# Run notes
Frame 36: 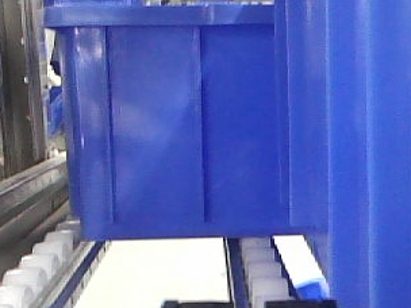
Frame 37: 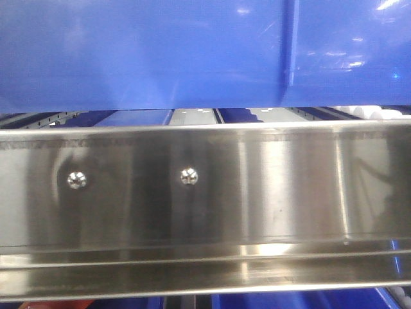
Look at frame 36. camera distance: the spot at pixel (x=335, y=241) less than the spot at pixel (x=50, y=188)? Yep
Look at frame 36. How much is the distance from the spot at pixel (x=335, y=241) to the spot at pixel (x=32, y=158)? As the crow flies, the spot at pixel (x=335, y=241) to the spot at pixel (x=32, y=158) is 27.0 inches.
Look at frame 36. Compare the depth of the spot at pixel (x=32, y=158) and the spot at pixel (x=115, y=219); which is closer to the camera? Of the two, the spot at pixel (x=32, y=158) and the spot at pixel (x=115, y=219), the one nearest the camera is the spot at pixel (x=115, y=219).
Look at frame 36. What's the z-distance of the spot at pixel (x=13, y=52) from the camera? The distance between the lens and the spot at pixel (x=13, y=52) is 34.1 inches.
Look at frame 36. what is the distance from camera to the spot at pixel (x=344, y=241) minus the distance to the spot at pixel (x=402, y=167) From the camera, the spot at pixel (x=344, y=241) is more distant than the spot at pixel (x=402, y=167) by 2.9 inches.
